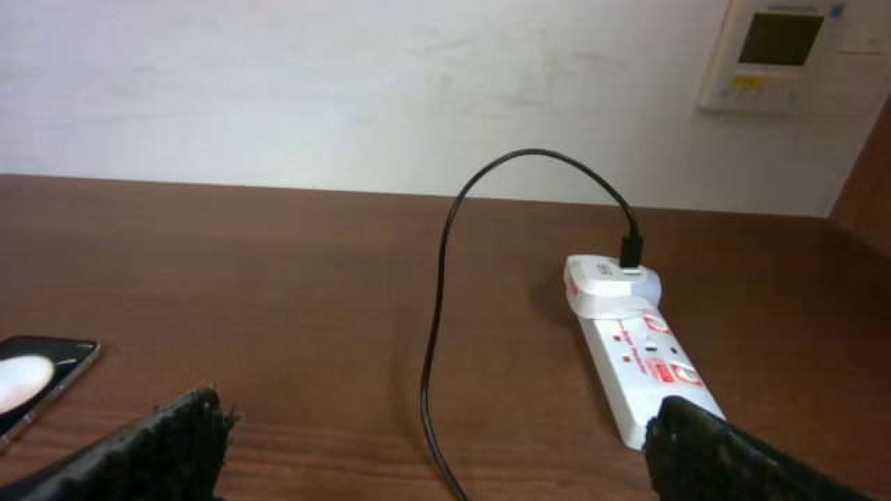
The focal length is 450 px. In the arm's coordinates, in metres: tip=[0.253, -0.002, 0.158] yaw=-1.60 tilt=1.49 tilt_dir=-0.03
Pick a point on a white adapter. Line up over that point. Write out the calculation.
White adapter: at (613, 283)
Going straight down, the gripper lands: below the image
Gap right in the image ~ 0.136 m
Gap up in the image ~ 0.228 m
Image right, in the arm's axes = (cos(yaw), sin(yaw)) = (cos(-1.60), sin(-1.60)) = (-0.029, -1.000)
Image up, in the arm's axes = (-sin(yaw), cos(yaw)) = (1.000, -0.029)
Move = gap right * image right + gap up * image up = 0.136 * (-0.029, -1.000) + 0.228 * (1.000, -0.029) = (0.224, -0.143) m
Goal = tip + move = (0.253, -0.002) + (0.224, -0.143) = (0.477, -0.145) m
Distance to move = sqrt(0.224**2 + (-0.143)**2) = 0.266 m
Already lined up (within 0.02 m)? 0.266 >= 0.02, so no
